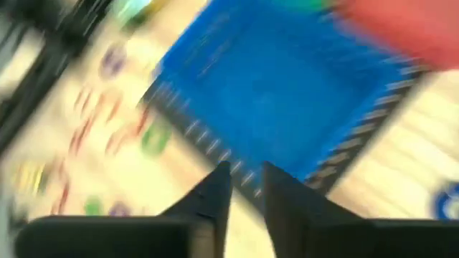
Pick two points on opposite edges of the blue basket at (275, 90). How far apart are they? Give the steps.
Real size ≈ 17.8 cm
Edges: (193, 22), (356, 153)
Size in the image = √((356 - 193)² + (153 - 22)²) = 209 px
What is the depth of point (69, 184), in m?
0.463
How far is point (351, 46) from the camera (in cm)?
18.2
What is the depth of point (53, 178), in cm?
47.8
